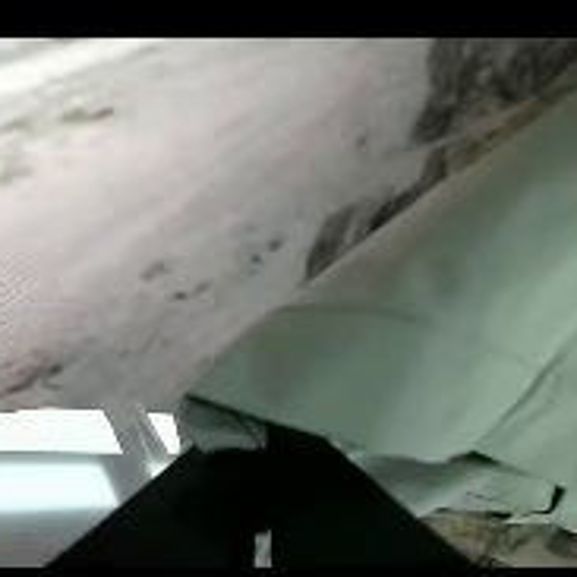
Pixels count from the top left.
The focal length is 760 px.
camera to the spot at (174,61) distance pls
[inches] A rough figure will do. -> That's 6 inches.
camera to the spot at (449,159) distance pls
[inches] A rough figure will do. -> That's 8 inches.
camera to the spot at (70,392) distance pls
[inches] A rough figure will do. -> That's 7 inches.
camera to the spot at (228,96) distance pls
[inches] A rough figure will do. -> That's 6 inches.
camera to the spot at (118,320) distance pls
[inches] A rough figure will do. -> That's 7 inches.
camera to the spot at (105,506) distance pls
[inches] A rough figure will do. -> That's 8 inches.
